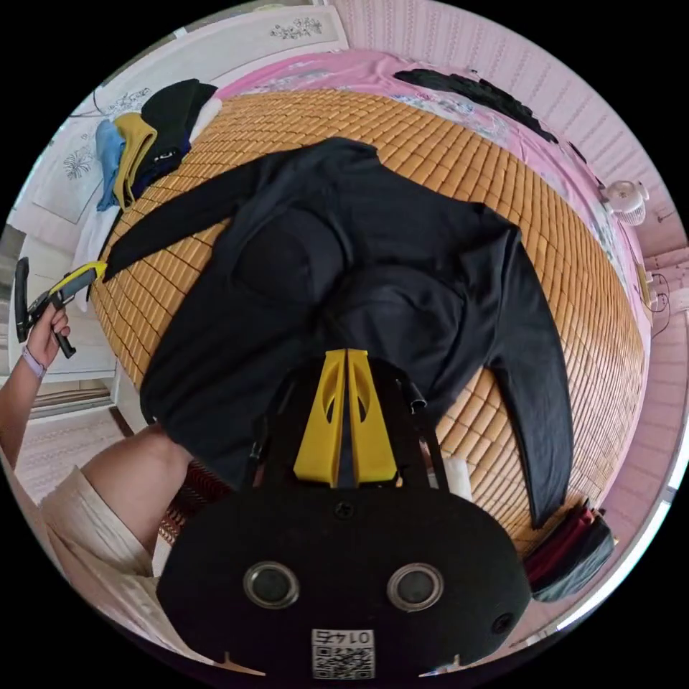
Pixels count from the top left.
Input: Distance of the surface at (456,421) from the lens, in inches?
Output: 9.0
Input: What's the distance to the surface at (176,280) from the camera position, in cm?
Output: 24.5
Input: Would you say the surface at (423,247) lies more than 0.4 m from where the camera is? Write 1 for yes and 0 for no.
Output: 0
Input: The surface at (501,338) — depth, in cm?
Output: 22.1
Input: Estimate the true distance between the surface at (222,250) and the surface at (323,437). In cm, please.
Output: 28.2
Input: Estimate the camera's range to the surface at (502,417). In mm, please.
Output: 222
